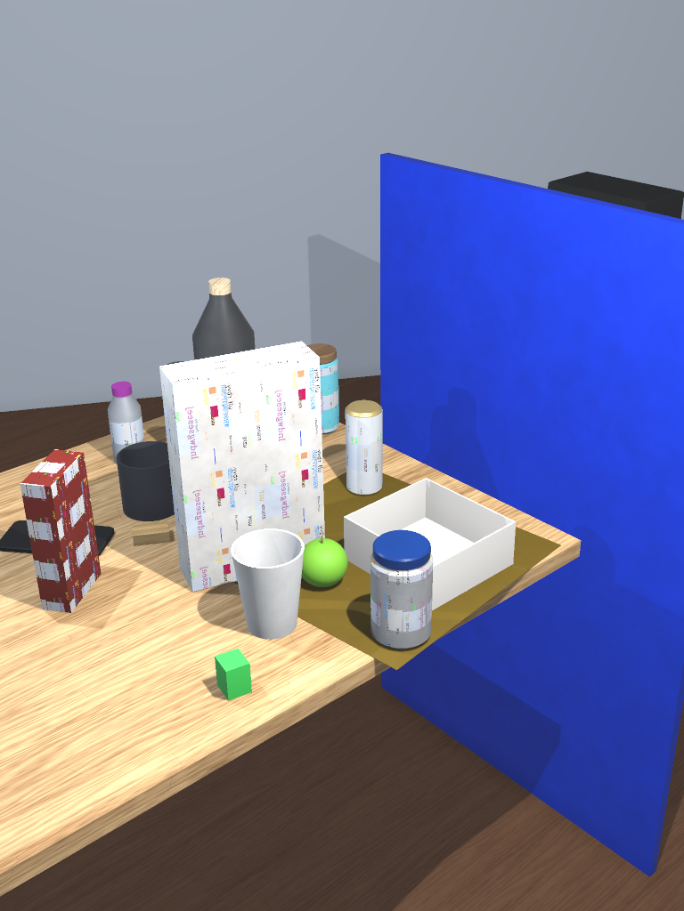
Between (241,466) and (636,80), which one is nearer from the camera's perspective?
(241,466)

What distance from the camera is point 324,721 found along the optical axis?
2.476m

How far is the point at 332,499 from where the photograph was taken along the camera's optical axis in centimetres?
160.6

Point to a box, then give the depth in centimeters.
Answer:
(242,453), 134.5 centimeters

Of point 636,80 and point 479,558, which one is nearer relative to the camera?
point 479,558

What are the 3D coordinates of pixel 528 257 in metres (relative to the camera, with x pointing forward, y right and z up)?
(1.816, 0.308, 0.327)

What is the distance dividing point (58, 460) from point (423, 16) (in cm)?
277.8

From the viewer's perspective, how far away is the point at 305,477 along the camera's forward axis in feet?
4.584

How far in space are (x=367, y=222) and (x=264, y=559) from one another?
2.750m

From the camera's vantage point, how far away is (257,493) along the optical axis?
137.9 centimetres

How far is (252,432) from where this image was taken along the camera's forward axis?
1.338 meters

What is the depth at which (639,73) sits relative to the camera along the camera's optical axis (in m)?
3.859

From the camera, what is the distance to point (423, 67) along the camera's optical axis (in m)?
3.701

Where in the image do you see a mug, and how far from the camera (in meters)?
(145,484), 1.533 meters

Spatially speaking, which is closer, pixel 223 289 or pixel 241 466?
pixel 241 466

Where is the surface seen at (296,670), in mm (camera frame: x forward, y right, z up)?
(1262, -53, -247)

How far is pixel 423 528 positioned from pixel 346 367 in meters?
2.663

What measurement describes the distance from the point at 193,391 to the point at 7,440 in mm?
2655

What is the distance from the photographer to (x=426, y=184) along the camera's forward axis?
1.941 m
